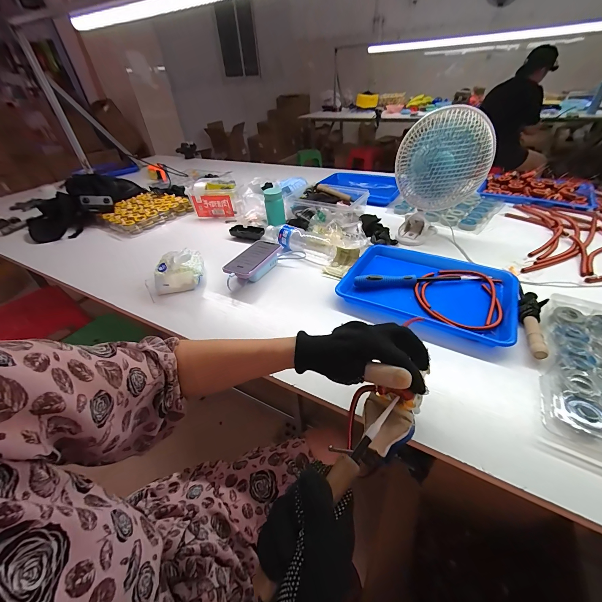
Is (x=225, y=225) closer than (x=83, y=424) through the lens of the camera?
No

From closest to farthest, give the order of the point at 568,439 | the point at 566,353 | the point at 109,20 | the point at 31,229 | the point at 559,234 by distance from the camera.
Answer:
the point at 568,439, the point at 566,353, the point at 559,234, the point at 109,20, the point at 31,229

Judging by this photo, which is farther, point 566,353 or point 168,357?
point 566,353

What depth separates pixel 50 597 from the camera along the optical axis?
16.2cm

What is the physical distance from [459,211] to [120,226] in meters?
1.13

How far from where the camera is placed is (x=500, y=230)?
0.84 metres

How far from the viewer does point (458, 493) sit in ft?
2.18

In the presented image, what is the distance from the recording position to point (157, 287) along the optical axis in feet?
2.14

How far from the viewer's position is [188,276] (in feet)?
2.16

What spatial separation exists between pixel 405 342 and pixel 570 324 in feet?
1.28

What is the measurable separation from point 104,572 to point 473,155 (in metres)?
0.85

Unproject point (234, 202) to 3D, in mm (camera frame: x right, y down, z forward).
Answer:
(-255, -375, 1061)

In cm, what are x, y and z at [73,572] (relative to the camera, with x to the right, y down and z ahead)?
(-14.6, 17.4, 17.8)

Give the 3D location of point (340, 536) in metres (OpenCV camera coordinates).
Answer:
(0.034, 0.200, 0.236)

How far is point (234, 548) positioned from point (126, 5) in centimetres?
140.3

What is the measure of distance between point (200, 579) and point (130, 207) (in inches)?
42.89

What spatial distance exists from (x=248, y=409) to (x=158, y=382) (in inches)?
38.61

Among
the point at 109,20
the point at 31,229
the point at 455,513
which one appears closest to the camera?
the point at 455,513

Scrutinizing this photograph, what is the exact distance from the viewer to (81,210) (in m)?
1.02

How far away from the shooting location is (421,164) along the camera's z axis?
2.154ft

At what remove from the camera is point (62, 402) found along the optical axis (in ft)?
0.64

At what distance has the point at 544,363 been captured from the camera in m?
0.45

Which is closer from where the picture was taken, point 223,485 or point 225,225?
point 223,485
